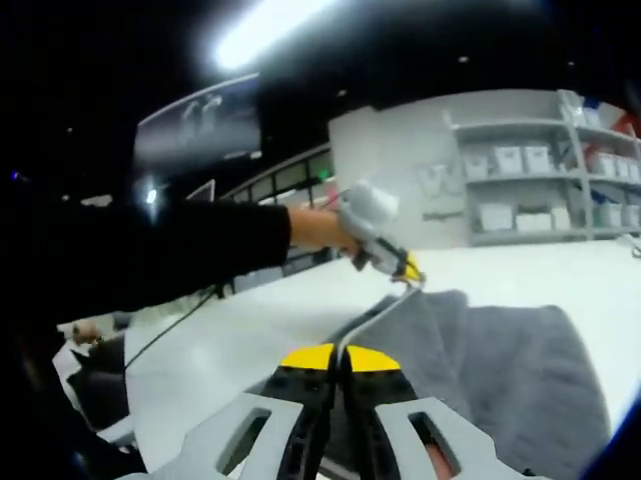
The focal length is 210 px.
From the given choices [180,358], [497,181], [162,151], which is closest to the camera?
[180,358]

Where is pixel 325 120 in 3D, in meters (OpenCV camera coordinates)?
(-0.141, -2.127, 3.033)

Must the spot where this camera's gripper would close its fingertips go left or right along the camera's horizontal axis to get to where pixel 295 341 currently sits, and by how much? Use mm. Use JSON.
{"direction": "left", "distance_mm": 72}

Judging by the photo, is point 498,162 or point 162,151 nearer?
point 162,151

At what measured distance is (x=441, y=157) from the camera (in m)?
2.257

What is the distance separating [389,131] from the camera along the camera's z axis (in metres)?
2.558

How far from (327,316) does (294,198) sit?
4159mm

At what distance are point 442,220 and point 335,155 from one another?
5.744ft

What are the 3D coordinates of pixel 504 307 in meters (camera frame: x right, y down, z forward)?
(0.285, 0.096, 0.262)

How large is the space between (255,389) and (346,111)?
3.437 m

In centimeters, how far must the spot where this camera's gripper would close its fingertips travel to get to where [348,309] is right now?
31.1

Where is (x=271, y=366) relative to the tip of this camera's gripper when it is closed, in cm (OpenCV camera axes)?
(-9.5, 10.2, 12.1)

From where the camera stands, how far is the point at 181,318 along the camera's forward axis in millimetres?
423

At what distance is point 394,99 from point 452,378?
325.6 cm

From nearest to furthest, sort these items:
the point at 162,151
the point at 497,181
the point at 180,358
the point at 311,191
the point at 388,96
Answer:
the point at 180,358 → the point at 162,151 → the point at 497,181 → the point at 388,96 → the point at 311,191

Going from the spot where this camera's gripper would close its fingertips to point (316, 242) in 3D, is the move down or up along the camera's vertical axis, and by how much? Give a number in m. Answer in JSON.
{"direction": "up", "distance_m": 0.067}

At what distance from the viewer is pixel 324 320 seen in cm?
39.2

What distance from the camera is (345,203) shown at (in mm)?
304

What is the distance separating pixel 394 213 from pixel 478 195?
98.89 inches

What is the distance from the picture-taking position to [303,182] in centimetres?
412.7

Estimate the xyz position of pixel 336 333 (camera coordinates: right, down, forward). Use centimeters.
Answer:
(0.4, 13.4, 32.5)

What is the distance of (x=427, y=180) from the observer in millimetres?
2414

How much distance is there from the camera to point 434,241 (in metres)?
2.466

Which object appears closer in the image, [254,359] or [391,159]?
[254,359]

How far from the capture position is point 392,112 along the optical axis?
97.62 inches

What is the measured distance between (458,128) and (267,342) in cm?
228.3

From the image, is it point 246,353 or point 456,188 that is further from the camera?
point 456,188
